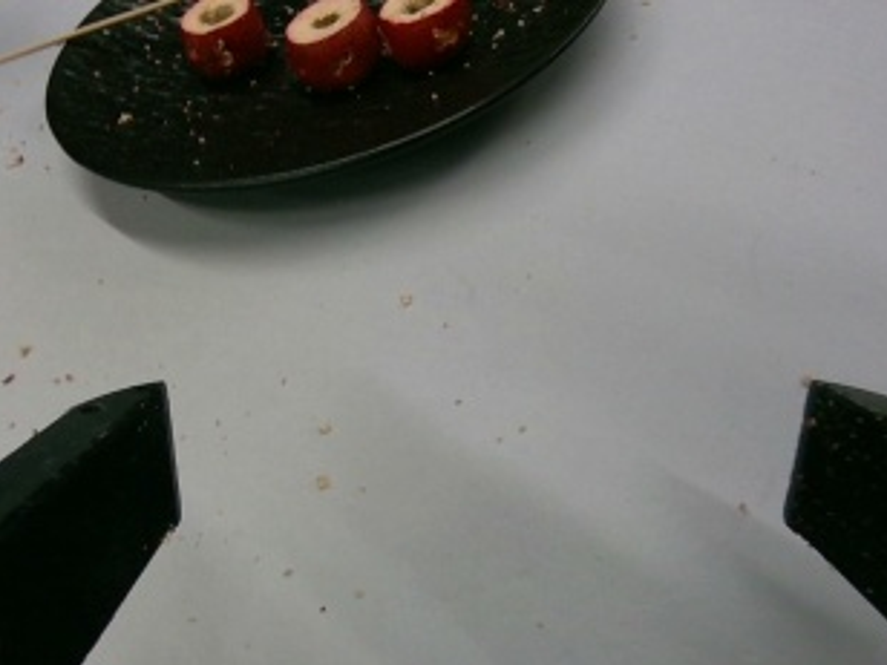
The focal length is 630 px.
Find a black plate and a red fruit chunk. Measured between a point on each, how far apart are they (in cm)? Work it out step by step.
Black plate: pixel (171, 133), depth ≈ 20.2 cm
Red fruit chunk: pixel (332, 35), depth ≈ 19.2 cm
Difference in the image plane ≈ 6.0 cm
Depth difference = 20.2 - 19.2 = 1.0 cm
Straight-line distance = sqrt(difference in the image plane^2 + depth difference^2) = sqrt(6.0^2 + 1.0^2) = 6.1 cm
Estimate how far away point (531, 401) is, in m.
0.137
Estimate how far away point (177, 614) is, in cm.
12.7
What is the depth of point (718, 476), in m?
0.120
